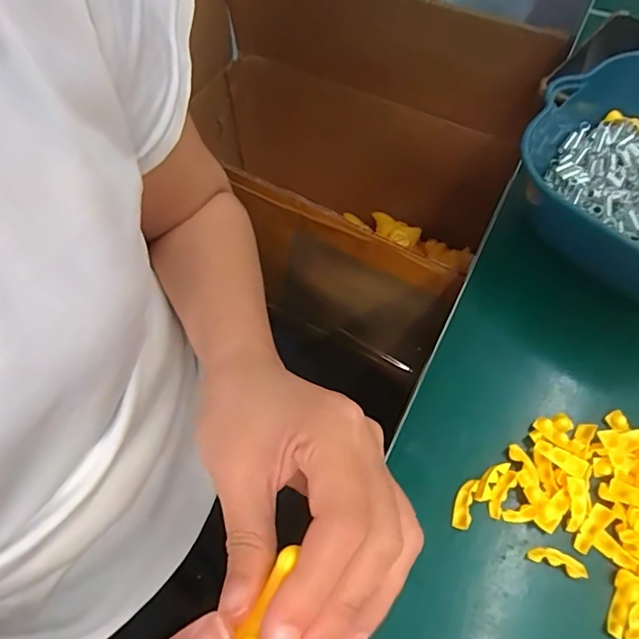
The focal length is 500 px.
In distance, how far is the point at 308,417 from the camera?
184 millimetres

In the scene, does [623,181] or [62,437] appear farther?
[623,181]

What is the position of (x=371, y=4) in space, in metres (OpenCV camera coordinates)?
(0.065, -0.395, 0.627)

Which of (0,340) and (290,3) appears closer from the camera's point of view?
(0,340)

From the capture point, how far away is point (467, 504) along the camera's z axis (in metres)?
0.290

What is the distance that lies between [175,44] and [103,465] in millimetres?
237

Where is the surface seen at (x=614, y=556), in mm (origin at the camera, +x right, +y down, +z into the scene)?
(161, 129, 272)

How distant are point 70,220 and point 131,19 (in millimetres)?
94

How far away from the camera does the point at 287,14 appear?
719mm

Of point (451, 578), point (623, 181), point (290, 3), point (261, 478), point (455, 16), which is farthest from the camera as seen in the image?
point (290, 3)

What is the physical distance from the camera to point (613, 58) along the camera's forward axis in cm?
36.4

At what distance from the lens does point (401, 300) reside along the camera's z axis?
1.555 feet

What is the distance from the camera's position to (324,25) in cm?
70.0

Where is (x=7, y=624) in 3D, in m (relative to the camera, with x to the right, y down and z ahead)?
(-0.184, 0.180, 0.295)

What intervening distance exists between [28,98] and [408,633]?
300mm

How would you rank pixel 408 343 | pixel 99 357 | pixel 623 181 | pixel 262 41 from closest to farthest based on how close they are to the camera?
pixel 99 357
pixel 623 181
pixel 408 343
pixel 262 41

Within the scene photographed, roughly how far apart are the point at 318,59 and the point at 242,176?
40.0cm

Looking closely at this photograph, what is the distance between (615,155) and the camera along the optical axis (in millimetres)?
376

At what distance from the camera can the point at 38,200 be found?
0.621 feet

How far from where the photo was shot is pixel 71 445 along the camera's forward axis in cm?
24.8

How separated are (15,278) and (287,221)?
0.316m

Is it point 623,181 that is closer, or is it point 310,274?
point 623,181

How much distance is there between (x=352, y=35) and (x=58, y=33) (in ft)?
1.971
